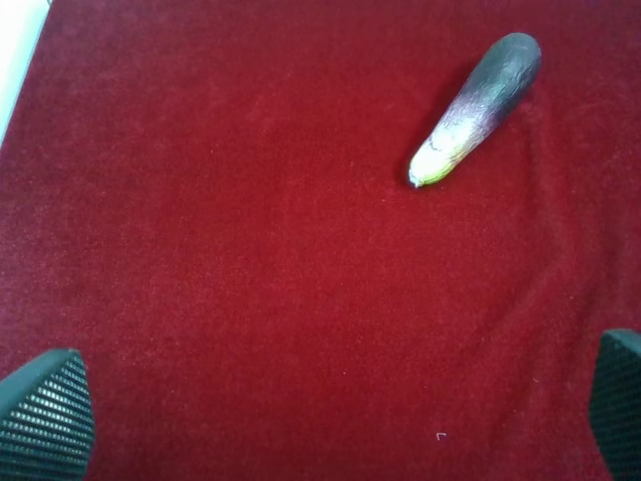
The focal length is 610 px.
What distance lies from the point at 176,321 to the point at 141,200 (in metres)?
0.106

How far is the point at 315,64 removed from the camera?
1.724ft

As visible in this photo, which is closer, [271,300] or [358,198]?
[271,300]

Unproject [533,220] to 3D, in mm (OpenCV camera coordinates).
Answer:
(146, -15, 428)

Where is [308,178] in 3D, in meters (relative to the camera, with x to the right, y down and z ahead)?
(-0.011, -0.047, 0.458)

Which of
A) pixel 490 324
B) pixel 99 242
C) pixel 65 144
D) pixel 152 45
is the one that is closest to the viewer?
pixel 490 324

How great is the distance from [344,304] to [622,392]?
0.294 m

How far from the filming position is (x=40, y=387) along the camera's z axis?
100mm

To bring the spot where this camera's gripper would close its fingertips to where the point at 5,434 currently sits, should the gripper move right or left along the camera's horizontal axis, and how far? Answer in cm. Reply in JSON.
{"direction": "left", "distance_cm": 5.1}

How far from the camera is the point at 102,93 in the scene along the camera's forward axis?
0.517m

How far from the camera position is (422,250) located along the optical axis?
1.377ft

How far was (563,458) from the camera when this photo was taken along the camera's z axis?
0.342 metres

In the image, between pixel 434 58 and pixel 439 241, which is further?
pixel 434 58

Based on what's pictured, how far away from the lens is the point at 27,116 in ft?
1.661

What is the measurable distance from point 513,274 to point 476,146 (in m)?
0.104

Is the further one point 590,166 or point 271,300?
point 590,166

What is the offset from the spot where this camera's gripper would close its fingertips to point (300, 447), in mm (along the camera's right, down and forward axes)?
(-17, 90, 231)

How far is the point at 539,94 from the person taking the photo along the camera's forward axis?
0.491m

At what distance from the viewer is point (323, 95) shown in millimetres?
505

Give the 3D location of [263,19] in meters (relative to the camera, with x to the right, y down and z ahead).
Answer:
(-0.055, -0.203, 0.561)

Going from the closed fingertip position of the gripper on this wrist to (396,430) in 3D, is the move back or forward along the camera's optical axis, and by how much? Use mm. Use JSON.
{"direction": "forward", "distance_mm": 234}

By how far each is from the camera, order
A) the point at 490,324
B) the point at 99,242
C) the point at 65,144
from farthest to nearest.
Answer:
the point at 65,144 > the point at 99,242 > the point at 490,324

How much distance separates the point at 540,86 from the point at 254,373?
0.322 meters

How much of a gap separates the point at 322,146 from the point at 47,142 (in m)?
0.219

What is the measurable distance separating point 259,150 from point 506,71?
19.3 centimetres

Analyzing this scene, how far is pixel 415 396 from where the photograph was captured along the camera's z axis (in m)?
0.364

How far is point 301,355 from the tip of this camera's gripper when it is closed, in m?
0.265
